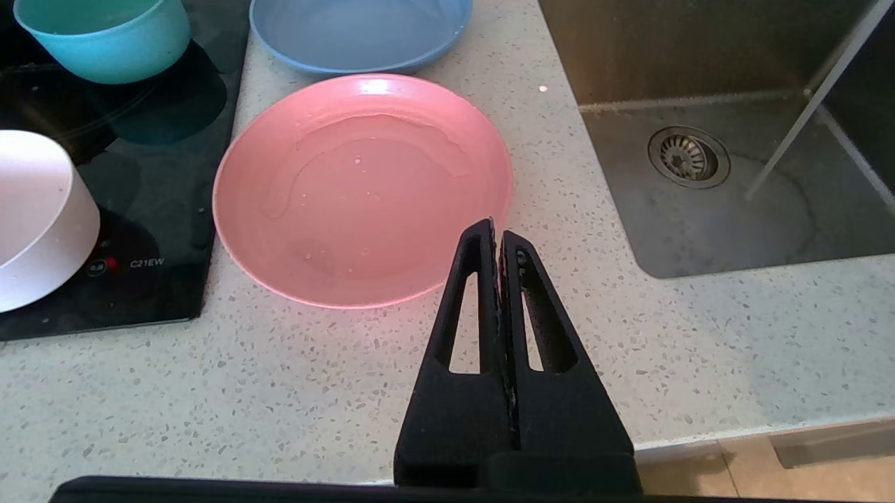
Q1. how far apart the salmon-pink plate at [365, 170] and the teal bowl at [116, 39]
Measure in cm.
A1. around 23.1 cm

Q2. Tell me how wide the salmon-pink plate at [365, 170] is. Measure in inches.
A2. around 7.6 in

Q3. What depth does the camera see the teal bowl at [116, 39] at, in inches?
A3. around 14.2 in

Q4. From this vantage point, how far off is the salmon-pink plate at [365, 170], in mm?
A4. around 342 mm

